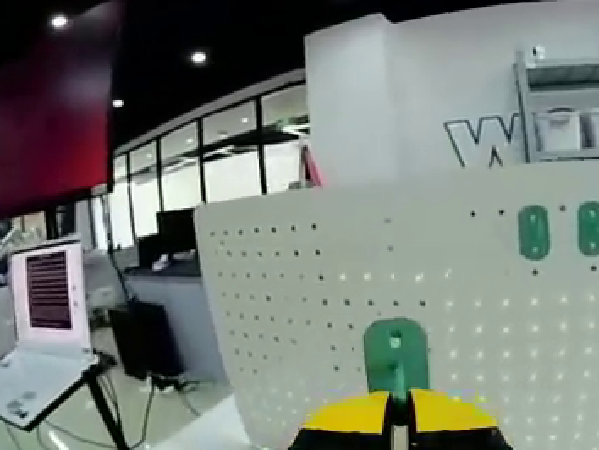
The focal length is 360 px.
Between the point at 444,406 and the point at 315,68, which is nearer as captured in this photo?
the point at 444,406

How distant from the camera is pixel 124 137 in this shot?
5.654 metres

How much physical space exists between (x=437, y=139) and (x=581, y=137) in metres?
1.127

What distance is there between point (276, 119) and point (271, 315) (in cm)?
374.7

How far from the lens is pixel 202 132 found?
4.660 metres

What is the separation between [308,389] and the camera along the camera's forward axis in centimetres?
39.8

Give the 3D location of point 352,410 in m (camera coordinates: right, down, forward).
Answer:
(0.012, 0.051, 0.089)

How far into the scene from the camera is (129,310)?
2.320m

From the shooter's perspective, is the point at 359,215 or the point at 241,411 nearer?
the point at 359,215

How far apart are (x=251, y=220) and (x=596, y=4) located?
3082 mm

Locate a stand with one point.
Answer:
(109,415)

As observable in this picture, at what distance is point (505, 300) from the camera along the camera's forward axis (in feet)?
0.859

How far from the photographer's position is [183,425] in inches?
69.62

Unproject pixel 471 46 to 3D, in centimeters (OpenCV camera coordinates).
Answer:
(124.4, -141.3, 228.9)

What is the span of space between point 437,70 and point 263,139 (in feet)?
7.125

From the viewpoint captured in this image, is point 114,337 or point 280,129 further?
point 280,129

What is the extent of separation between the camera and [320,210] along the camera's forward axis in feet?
1.160

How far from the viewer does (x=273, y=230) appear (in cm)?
39.3
